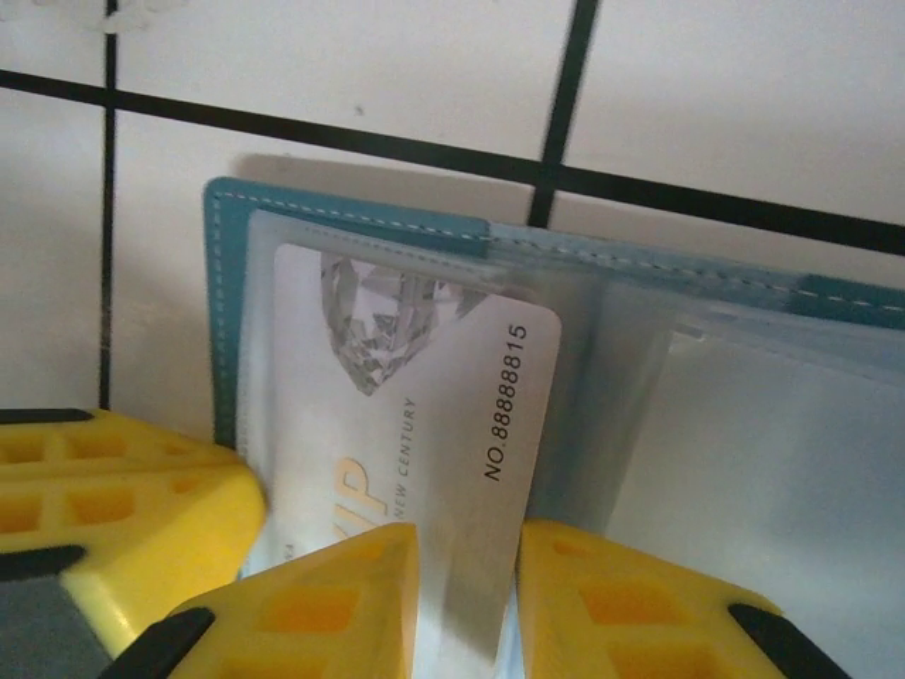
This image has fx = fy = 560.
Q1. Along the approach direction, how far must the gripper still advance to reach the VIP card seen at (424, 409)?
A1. 0.7 cm

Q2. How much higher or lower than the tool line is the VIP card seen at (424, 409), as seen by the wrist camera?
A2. 2.3 cm up

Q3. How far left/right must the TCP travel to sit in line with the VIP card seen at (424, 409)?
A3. 0.6 cm left

